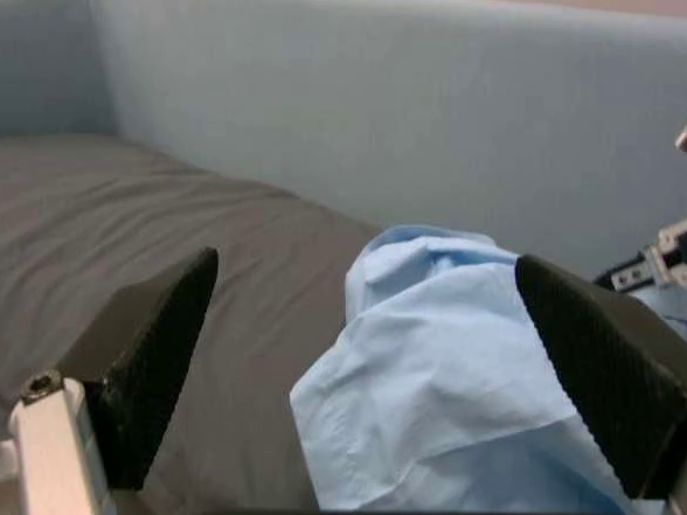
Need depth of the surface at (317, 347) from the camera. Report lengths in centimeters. That's 43.0 centimeters.
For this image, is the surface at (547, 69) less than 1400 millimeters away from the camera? yes
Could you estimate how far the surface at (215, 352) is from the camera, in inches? The camera is 16.1 inches from the surface at (215, 352).
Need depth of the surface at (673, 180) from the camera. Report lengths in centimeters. The depth is 62.5 centimeters.
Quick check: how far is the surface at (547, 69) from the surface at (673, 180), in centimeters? Approximately 24.0 centimeters.
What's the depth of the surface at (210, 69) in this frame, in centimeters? Depth: 90.1 centimeters.
